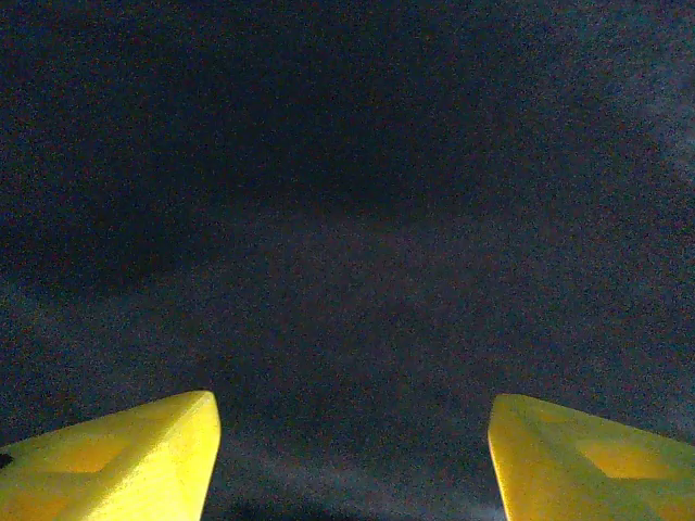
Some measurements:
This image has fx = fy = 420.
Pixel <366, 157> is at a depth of 122 millimeters.
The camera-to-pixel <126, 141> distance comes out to 112 millimeters.
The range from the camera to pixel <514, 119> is 125 millimeters.
